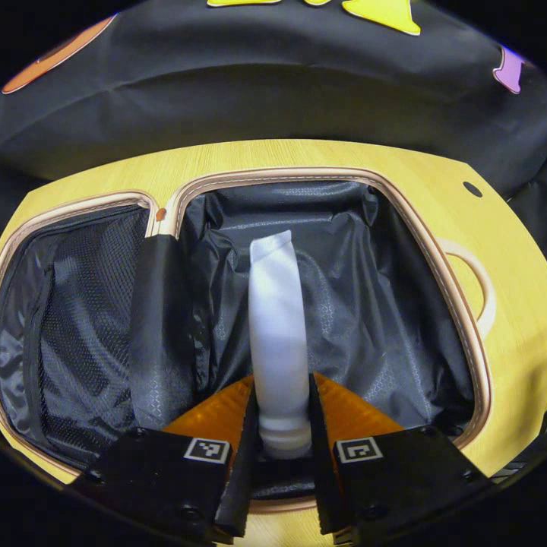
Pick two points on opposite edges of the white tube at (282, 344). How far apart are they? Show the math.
Physical size: about 2.7 cm
Opposite edges: (251, 347), (306, 343)
Size in the image = sqrt((306 - 251)^2 + (347 - 343)^2) = 55 px
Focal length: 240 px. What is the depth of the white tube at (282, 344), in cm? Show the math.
Distance = focal length * physical size / size in the image = 240 * 2.7 / 55 = 11.8 cm
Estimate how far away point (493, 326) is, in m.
0.237
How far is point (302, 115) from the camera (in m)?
0.336
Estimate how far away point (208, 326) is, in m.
0.193
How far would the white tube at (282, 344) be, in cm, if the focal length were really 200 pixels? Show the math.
Distance = focal length * physical size / size in the image = 200 * 2.7 / 55 = 9.8 cm
